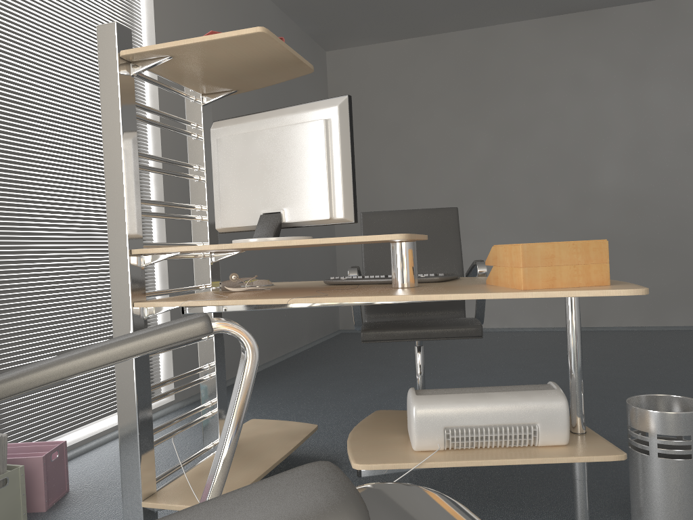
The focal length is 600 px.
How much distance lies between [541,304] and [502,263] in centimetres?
442

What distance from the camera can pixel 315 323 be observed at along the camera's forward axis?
224 inches

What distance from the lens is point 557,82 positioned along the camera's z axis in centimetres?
570

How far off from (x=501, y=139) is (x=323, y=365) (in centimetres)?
291

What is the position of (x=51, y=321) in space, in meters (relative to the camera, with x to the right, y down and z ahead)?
(-1.32, 0.28, 2.69)

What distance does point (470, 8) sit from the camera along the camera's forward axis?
5.41 metres

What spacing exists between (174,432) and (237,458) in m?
0.26

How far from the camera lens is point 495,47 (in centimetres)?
586

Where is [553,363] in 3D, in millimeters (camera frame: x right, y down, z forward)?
(1455, 724, 4209)

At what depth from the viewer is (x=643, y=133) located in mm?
5497

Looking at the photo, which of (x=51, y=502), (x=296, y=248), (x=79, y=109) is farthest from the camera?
(x=296, y=248)

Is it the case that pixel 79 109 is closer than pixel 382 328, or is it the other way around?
pixel 382 328

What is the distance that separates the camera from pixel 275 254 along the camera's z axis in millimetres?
4900

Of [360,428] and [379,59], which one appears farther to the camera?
[379,59]

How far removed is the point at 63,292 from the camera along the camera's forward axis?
2.77 metres

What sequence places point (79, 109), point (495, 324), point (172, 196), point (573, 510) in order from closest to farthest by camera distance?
1. point (573, 510)
2. point (79, 109)
3. point (172, 196)
4. point (495, 324)

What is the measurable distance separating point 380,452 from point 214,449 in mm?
827

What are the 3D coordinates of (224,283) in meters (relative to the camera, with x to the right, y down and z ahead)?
(-0.44, 0.08, 2.15)

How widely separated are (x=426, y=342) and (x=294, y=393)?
2.01m

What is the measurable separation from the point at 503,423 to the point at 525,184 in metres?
4.52

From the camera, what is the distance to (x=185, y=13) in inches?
148

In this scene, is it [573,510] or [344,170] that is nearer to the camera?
[344,170]

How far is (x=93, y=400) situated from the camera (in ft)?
9.58
